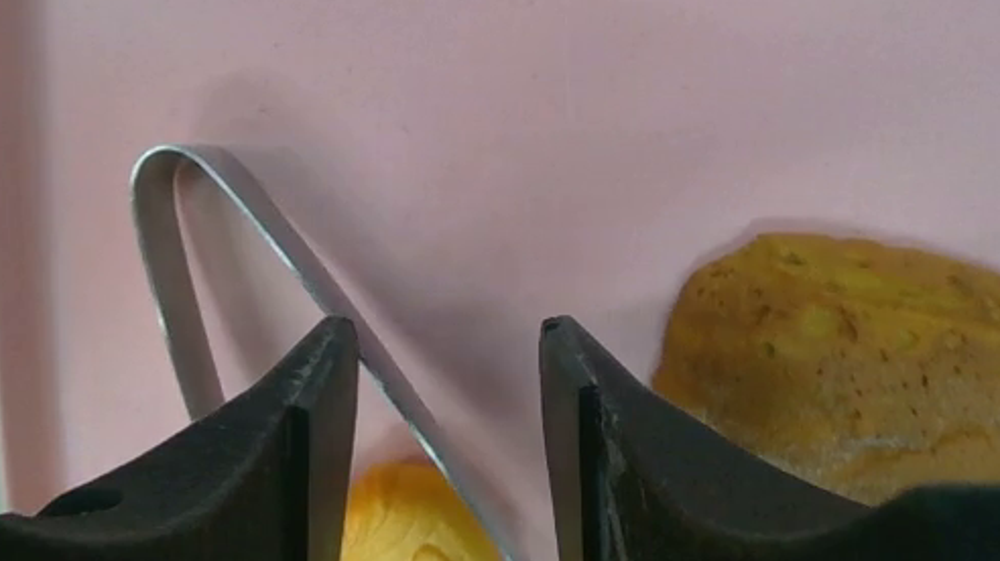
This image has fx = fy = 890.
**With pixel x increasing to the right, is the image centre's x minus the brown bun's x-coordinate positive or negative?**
negative

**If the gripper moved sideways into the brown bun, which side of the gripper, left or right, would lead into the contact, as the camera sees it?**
right

